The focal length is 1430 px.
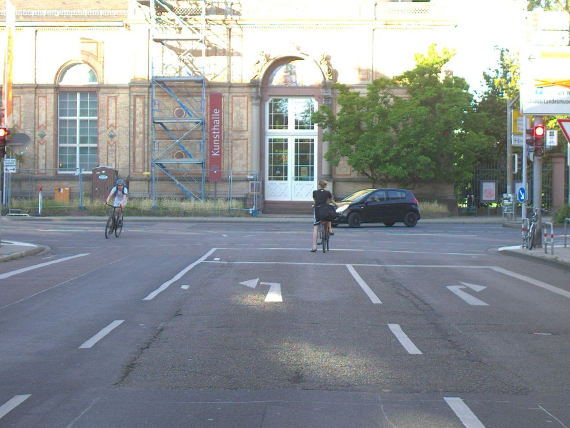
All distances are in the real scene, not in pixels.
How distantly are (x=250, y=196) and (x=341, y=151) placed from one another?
598 centimetres

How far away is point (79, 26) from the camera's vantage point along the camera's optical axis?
7276cm

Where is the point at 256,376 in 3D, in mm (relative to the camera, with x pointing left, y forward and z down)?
(232, 11588, 1312)

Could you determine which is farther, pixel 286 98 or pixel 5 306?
pixel 286 98

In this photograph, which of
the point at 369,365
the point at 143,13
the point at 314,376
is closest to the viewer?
the point at 314,376

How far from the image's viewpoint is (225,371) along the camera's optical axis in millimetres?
11873

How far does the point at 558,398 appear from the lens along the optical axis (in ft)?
35.1

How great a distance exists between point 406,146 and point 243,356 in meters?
53.8

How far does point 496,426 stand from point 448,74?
6025 centimetres

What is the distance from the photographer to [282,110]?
72202mm

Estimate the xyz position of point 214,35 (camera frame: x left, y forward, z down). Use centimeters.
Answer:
(345, 6958, -864)

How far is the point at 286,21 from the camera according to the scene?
7153 cm

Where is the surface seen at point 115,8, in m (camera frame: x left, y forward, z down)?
(8.75, 73.50, -10.53)

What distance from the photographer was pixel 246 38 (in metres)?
71.8

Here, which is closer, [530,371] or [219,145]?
[530,371]

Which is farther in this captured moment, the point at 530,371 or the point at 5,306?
the point at 5,306

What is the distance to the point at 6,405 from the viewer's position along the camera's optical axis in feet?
33.3

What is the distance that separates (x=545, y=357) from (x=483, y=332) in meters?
2.32

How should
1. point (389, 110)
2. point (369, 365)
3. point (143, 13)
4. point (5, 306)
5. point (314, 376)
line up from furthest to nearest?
point (143, 13)
point (389, 110)
point (5, 306)
point (369, 365)
point (314, 376)

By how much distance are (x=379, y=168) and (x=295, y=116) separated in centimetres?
497

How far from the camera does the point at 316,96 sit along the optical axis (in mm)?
72063

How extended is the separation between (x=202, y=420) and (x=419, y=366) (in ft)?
11.3

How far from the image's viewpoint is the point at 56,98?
73158 millimetres
